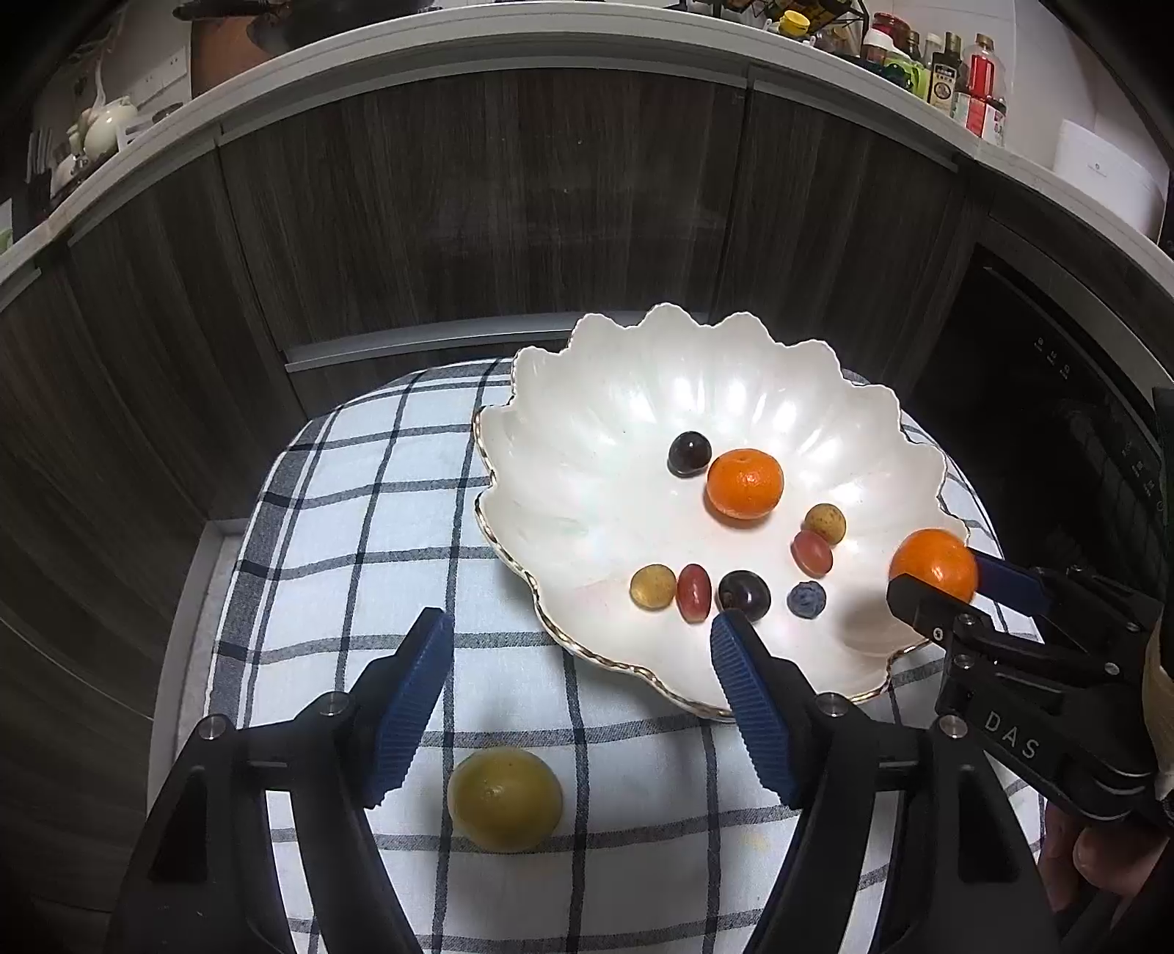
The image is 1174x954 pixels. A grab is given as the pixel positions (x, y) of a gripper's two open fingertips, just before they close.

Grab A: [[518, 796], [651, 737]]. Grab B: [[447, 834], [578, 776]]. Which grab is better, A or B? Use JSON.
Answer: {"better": "B", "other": "finger_hits_object"}

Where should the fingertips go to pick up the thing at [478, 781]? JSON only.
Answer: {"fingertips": [[508, 872], [513, 729]]}

